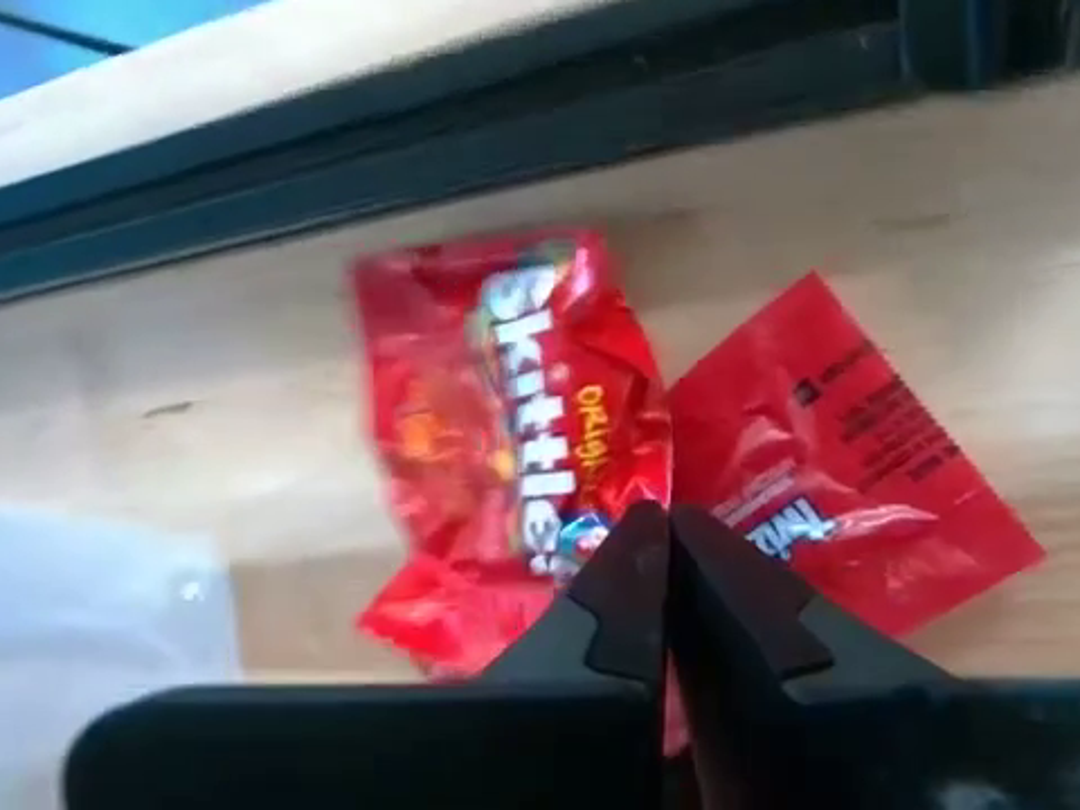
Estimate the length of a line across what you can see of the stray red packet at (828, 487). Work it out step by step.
Real span: about 5.7 cm
Endpoints: (715, 349), (935, 617)
Span in the image = sqrt((935 - 715)^2 + (617 - 349)^2) = 347 px
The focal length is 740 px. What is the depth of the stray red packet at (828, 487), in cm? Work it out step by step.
Depth = focal length * real span / span in the image = 740 * 5.7 / 347 = 12.2 cm
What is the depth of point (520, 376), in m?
0.127
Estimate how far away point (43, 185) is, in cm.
15.2
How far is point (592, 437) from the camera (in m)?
0.124
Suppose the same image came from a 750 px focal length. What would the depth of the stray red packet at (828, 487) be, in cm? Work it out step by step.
Depth = focal length * real span / span in the image = 750 * 5.7 / 347 = 12.3 cm
